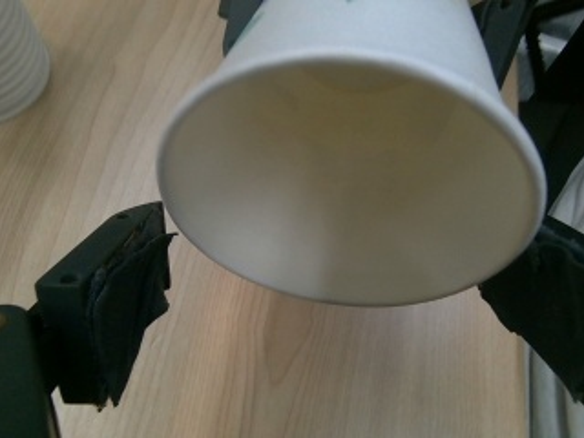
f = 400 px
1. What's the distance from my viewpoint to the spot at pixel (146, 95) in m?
I'd estimate 0.224 m.
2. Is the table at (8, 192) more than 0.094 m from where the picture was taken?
Yep.
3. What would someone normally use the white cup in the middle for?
Holding drinks.
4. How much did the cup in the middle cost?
Can't tell from the photo.
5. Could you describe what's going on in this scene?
A white paper cup is tilted so its open mouth faces the camera, showing an empty interior, with dark gripper fingers on either side. Beneath it is a light wood-grain surface, and part of another white, ridged object shows at the upper left. Some dark and pale items are partly visible along the right edge.
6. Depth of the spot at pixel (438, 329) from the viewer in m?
Close to 0.205 m.
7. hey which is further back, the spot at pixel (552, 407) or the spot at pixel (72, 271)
The spot at pixel (552, 407), by depth.
